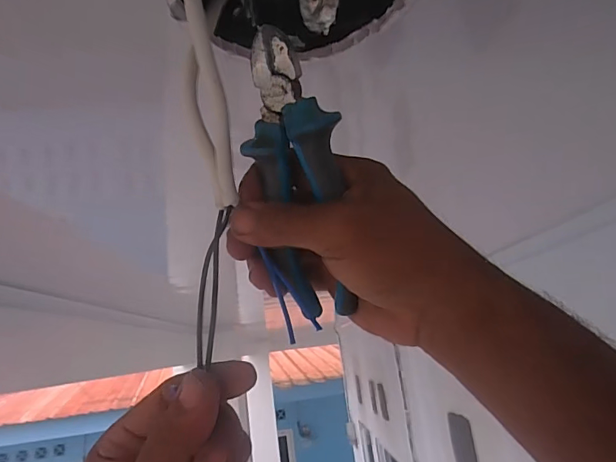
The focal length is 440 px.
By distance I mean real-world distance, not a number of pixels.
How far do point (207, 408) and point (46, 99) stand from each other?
1.239 meters

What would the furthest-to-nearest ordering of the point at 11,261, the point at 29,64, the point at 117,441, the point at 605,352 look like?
the point at 29,64 → the point at 11,261 → the point at 117,441 → the point at 605,352

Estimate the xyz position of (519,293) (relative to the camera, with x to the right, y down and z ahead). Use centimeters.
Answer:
(9.3, 2.8, 19.9)

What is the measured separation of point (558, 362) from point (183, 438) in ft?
0.522

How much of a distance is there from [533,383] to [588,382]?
0.020 m

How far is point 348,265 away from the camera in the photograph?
8.12 inches

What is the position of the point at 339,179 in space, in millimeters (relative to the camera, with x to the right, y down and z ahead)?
(16, -26, 227)

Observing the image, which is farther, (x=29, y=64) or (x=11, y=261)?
(x=29, y=64)

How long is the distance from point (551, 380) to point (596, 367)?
0.018 m

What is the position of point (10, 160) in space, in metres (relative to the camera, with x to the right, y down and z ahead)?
(-0.707, -0.169, 1.028)

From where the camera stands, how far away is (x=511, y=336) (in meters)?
0.193

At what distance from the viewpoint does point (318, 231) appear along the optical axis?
8.16 inches

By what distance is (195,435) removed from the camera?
194mm

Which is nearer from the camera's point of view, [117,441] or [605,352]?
[605,352]

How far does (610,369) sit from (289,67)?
18.6 cm

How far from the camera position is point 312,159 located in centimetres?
21.8

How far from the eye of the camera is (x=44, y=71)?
114.2cm

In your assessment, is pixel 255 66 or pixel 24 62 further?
pixel 24 62

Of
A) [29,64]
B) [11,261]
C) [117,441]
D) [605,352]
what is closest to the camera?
[605,352]

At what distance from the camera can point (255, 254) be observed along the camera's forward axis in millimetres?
240

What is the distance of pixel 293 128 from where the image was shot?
0.689ft

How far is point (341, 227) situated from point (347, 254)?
13 mm

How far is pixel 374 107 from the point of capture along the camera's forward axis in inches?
48.06
